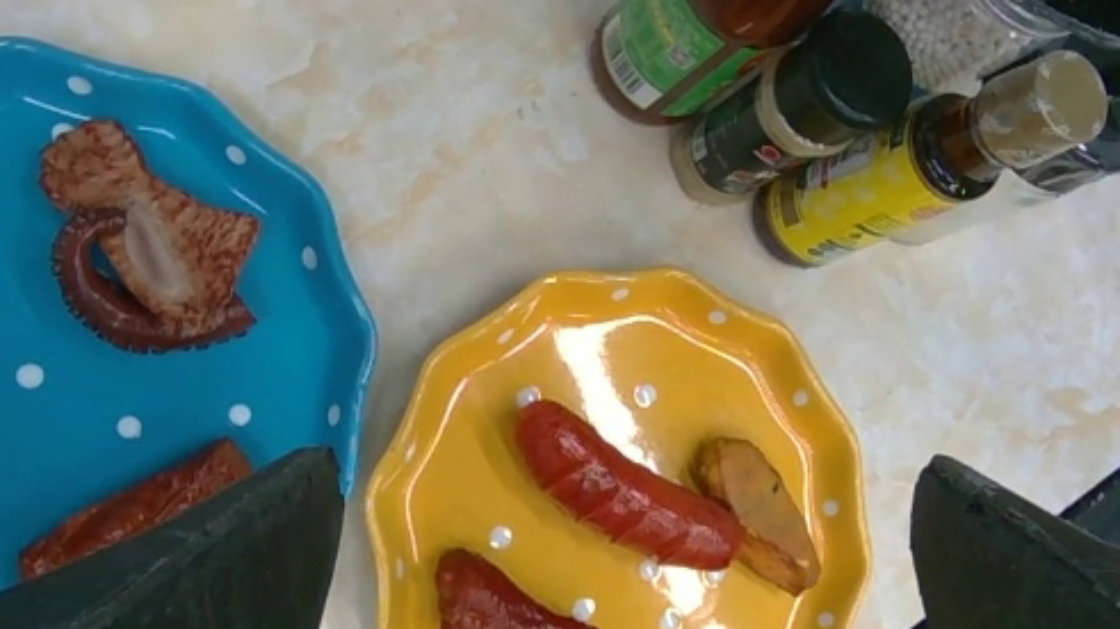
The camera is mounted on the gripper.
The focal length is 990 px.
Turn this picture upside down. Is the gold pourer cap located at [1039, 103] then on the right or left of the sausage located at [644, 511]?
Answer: Left.
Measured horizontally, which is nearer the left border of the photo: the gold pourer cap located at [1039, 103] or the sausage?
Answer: The sausage.
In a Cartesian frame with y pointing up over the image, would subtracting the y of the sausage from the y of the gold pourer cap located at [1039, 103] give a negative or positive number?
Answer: Positive.
